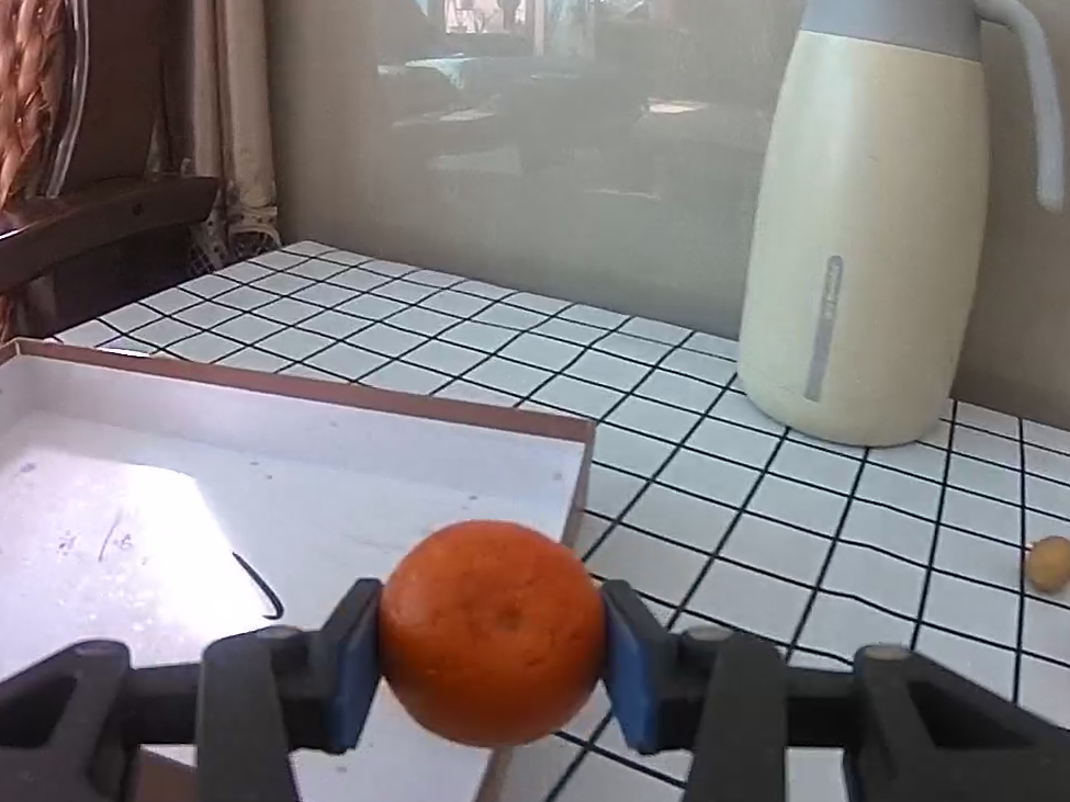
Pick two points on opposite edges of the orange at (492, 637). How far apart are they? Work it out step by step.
True size ≈ 3.7 cm
Edge pixels: (492, 520), (492, 749)
Size in pixels = 749 - 520 = 229 px
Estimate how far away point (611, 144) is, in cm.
57.4
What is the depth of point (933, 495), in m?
0.377
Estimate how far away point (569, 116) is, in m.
0.585
